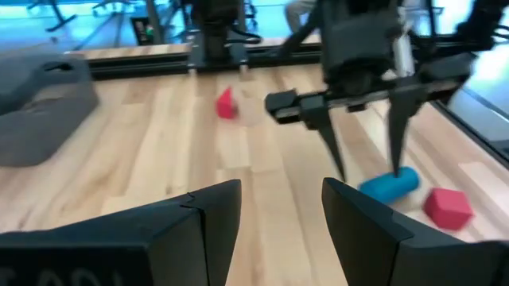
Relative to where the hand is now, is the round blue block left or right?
right
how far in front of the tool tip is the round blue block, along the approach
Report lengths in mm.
148
